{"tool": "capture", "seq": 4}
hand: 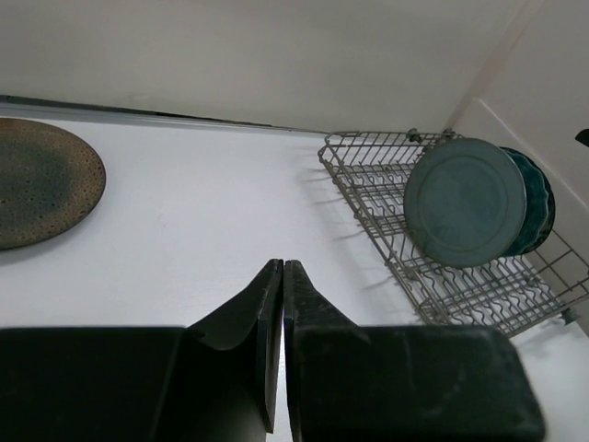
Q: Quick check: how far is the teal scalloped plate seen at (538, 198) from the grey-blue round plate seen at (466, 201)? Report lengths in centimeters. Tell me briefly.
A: I get 11.3 cm.
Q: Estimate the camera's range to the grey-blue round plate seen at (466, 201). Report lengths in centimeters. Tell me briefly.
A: Looks like 62.6 cm.
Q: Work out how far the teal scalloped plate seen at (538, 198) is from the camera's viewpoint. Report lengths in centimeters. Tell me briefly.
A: 59.7 cm, roughly.
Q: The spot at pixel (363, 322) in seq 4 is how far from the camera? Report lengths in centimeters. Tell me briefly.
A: Roughly 54.3 cm from the viewpoint.
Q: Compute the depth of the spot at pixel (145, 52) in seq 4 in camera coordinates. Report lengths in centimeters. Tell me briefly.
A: The camera is 60.4 cm from the spot at pixel (145, 52) in seq 4.
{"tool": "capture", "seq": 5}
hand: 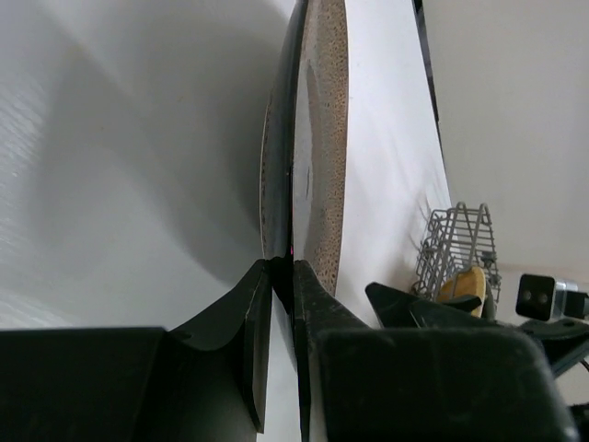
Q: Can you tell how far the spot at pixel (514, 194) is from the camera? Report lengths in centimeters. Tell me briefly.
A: 74.9 cm, roughly.
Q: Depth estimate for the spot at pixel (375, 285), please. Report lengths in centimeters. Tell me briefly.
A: About 33.5 cm.
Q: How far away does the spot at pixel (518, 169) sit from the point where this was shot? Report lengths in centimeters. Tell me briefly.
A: It's about 68.9 cm away.
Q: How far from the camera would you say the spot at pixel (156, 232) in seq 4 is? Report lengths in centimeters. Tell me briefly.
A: Looks like 51.8 cm.
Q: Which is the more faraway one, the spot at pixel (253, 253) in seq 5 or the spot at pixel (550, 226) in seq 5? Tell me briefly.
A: The farther one is the spot at pixel (550, 226) in seq 5.
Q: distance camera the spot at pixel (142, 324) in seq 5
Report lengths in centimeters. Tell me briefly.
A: Looks like 19.5 cm.
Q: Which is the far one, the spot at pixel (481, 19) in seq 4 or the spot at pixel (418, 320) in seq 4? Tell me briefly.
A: The spot at pixel (481, 19) in seq 4 is further away.
